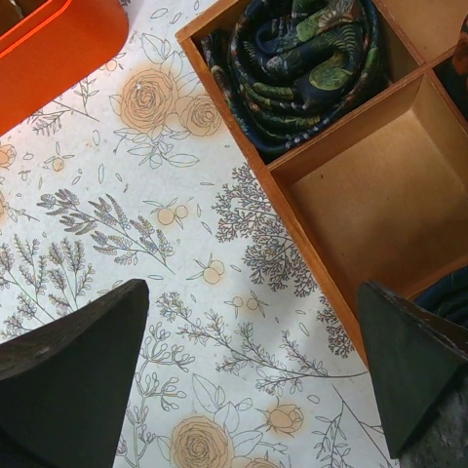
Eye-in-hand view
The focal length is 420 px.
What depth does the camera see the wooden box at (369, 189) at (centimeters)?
23.3 cm
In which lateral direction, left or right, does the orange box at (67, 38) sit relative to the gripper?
left
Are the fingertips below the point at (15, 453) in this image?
no
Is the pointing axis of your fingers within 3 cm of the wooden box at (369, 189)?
no
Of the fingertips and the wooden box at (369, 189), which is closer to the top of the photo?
the wooden box at (369, 189)
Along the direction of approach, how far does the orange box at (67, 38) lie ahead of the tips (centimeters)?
17.0 cm
